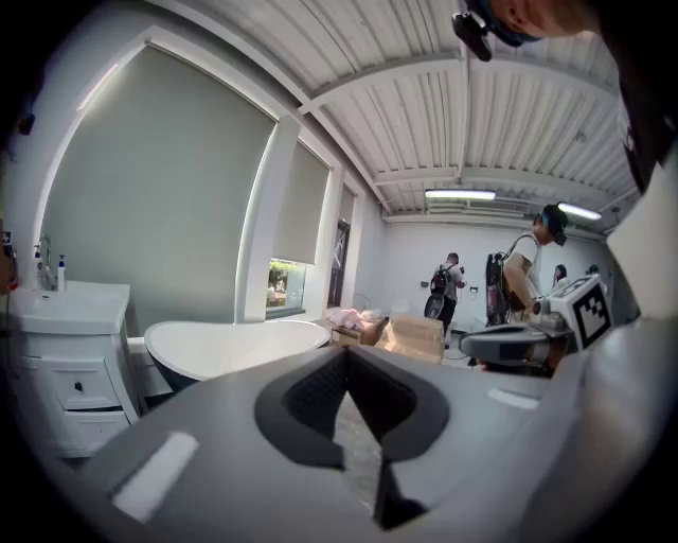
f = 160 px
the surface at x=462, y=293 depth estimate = 2.96 metres
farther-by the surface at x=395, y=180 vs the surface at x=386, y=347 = 1.08 metres
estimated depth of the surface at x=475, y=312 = 2.77 metres
